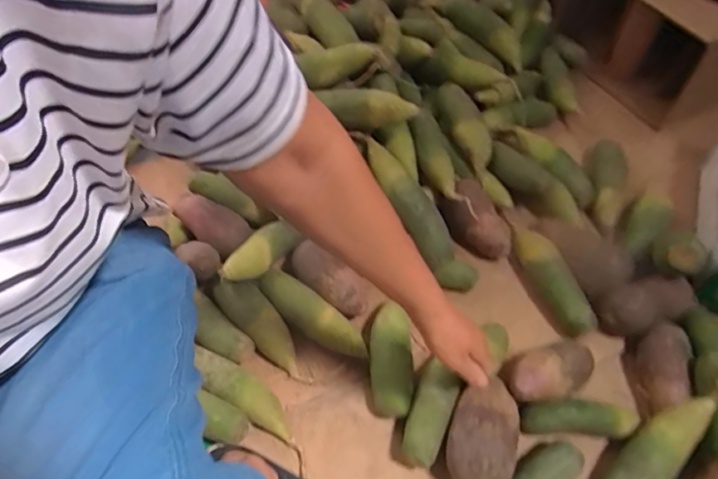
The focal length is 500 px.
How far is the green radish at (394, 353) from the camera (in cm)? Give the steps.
Endpoints: (389, 301), (393, 418)
Real size ~ 16.5 cm
Apparent size = sqrt((393 - 389)**2 + (418 - 301)**2) = 117 px
Depth = focal length * real size / apparent size = 500 * 16.5 / 117 = 70.5 cm
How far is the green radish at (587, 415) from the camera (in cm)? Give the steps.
Endpoints: (520, 415), (639, 421)
Real size ~ 16.1 cm
Apparent size = sqrt((639 - 520)**2 + (421 - 415)**2) = 119 px
Depth = focal length * real size / apparent size = 500 * 16.1 / 119 = 67.6 cm
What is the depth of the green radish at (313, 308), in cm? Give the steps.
Endpoints: (263, 276), (364, 359)
Real size ~ 19.5 cm
Apparent size = sqrt((364 - 263)**2 + (359 - 276)**2) = 131 px
Depth = focal length * real size / apparent size = 500 * 19.5 / 131 = 74.4 cm
